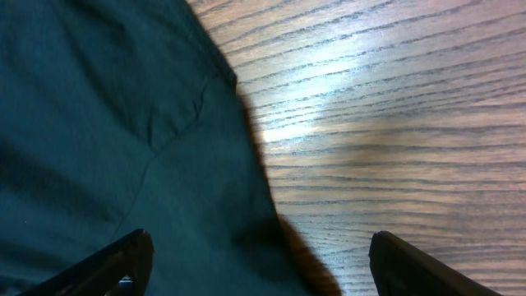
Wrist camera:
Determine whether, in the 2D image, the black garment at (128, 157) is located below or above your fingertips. above
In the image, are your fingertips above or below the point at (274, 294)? above
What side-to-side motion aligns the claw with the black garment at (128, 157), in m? left 0.09m
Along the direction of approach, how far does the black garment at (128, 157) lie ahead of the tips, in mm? around 88mm
